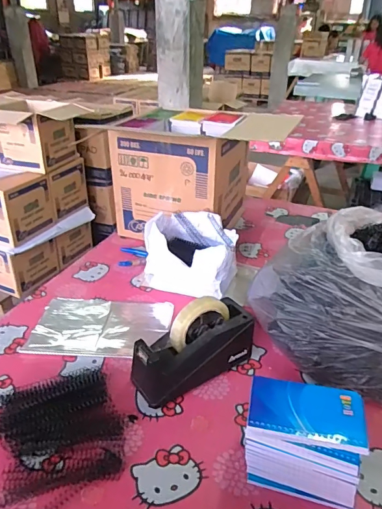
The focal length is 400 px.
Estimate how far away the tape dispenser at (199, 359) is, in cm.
64.6
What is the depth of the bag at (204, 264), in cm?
89.8
